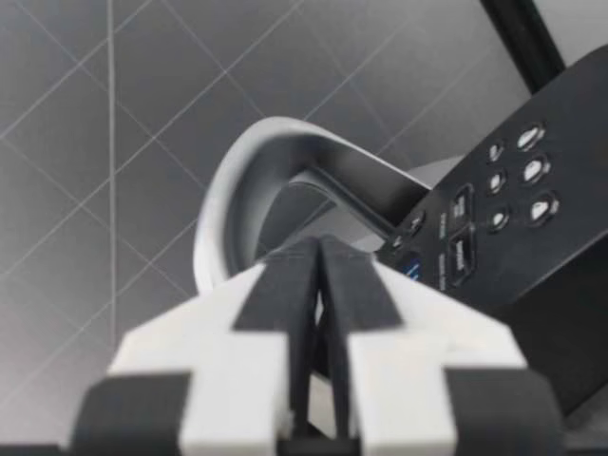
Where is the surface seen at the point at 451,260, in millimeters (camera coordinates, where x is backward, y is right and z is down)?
(-171, 36, 10)

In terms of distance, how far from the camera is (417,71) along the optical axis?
0.358 m

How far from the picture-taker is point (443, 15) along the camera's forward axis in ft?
1.159

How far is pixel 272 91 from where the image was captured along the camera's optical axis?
0.327m

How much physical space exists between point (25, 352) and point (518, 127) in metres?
0.270

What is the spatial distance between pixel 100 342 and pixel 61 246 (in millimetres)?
59

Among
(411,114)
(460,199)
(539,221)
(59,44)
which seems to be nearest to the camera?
(539,221)

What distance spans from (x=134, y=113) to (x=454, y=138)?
7.68 inches

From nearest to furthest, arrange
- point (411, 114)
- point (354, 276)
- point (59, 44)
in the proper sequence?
point (354, 276), point (59, 44), point (411, 114)

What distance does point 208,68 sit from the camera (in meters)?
0.310

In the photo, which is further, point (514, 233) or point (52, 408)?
point (52, 408)

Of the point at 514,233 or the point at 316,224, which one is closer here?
the point at 514,233

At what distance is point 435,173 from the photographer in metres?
0.287

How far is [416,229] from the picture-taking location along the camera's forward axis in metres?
0.202

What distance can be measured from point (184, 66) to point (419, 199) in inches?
5.82

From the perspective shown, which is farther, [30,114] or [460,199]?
[30,114]

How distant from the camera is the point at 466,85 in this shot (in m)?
0.373

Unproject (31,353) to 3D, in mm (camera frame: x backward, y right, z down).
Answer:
(-316, -152, 68)

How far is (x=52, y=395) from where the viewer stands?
1.075 feet

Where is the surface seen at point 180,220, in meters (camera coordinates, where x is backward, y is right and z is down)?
(-0.328, -0.077, -0.002)

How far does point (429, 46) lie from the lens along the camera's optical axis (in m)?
0.356

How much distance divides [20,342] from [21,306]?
2.0 centimetres

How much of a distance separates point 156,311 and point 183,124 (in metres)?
0.105
